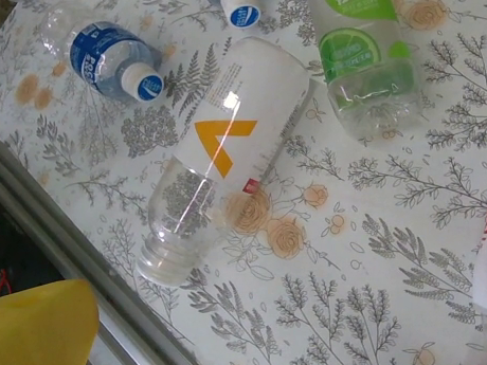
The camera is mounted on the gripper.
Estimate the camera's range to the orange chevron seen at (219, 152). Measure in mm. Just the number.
277
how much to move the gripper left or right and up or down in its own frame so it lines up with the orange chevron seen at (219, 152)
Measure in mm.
left 51; down 52
